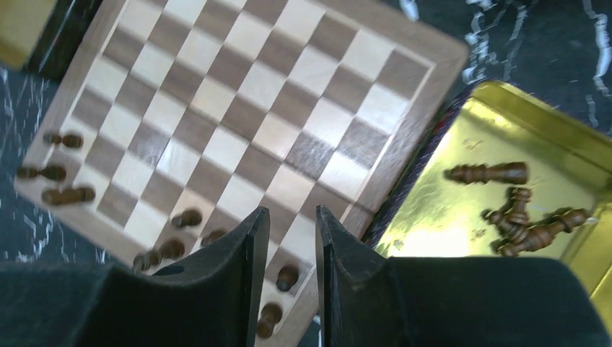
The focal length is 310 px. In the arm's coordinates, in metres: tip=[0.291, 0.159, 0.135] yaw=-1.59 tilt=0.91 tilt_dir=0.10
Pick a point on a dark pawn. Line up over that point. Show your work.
Dark pawn: at (54, 173)
Going straight down, the gripper lands at: (314, 202)
Error right in the picture ≈ -0.220 m
Error up in the picture ≈ 0.025 m
Picture right, in the arm's axes = (cos(yaw), sin(yaw)) = (cos(-1.59), sin(-1.59)) = (-0.019, -1.000)
Picture up, in the arm's axes = (-sin(yaw), cos(yaw)) = (1.000, -0.019)
Move = error right × picture right + error up × picture up = -0.220 × (-0.019, -1.000) + 0.025 × (1.000, -0.019) = (0.029, 0.220) m
Goal = tip + move = (0.291, 0.159) + (0.029, 0.220) = (0.320, 0.379) m
Distance to move = √(0.029² + 0.220²) = 0.222 m
Already lined up (within 0.02 m)? 0.222 ≥ 0.02, so no
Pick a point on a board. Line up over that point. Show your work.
Board: at (243, 104)
Going straight down, the gripper lands at: (314, 202)
Error right in the picture ≈ -0.056 m
Error up in the picture ≈ 0.078 m
Picture right, in the arm's axes = (cos(yaw), sin(yaw)) = (cos(-1.59), sin(-1.59)) = (-0.019, -1.000)
Picture up, in the arm's axes = (-sin(yaw), cos(yaw)) = (1.000, -0.019)
Move = error right × picture right + error up × picture up = -0.056 × (-0.019, -1.000) + 0.078 × (1.000, -0.019) = (0.079, 0.055) m
Goal = tip + move = (0.291, 0.159) + (0.079, 0.055) = (0.370, 0.214) m
Distance to move = √(0.079² + 0.055²) = 0.096 m
Already lined up (within 0.02 m)? 0.096 ≥ 0.02, so no
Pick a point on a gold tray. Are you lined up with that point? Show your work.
Gold tray: at (509, 128)
Going straight down, the gripper lands at: (314, 202)
Error right in the picture ≈ 0.154 m
Error up in the picture ≈ 0.057 m
Picture right, in the arm's axes = (cos(yaw), sin(yaw)) = (cos(-1.59), sin(-1.59)) = (-0.019, -1.000)
Picture up, in the arm's axes = (-sin(yaw), cos(yaw)) = (1.000, -0.019)
Move = error right × picture right + error up × picture up = 0.154 × (-0.019, -1.000) + 0.057 × (1.000, -0.019) = (0.054, -0.155) m
Goal = tip + move = (0.291, 0.159) + (0.054, -0.155) = (0.345, 0.004) m
Distance to move = √(0.054² + (-0.155)²) = 0.164 m
Lined up (within 0.02 m)? 0.164 ≥ 0.02, so no
